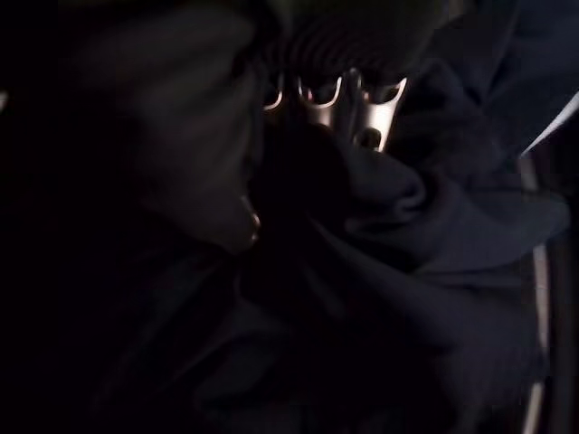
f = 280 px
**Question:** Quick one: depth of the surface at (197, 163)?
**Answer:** Around 7.4 cm.

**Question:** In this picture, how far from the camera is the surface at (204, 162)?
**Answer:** Around 7.4 cm.

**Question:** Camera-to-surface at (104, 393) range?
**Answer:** Around 8.0 cm.

